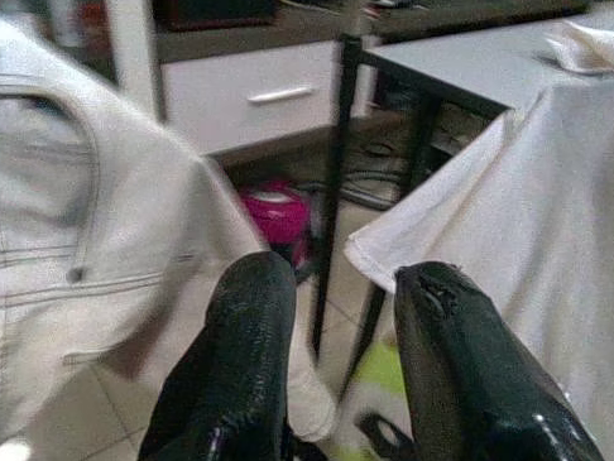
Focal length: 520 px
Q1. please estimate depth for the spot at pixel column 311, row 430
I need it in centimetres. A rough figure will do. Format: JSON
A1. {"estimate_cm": 45}

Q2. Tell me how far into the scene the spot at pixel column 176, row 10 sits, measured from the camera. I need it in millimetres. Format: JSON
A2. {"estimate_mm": 871}

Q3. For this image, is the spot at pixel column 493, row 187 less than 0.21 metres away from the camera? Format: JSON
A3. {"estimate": false}

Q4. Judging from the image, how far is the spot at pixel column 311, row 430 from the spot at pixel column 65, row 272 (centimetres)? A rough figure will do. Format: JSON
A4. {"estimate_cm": 27}

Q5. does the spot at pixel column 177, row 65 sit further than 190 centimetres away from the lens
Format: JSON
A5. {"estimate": false}

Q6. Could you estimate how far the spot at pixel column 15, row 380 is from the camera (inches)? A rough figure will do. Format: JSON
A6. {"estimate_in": 10}

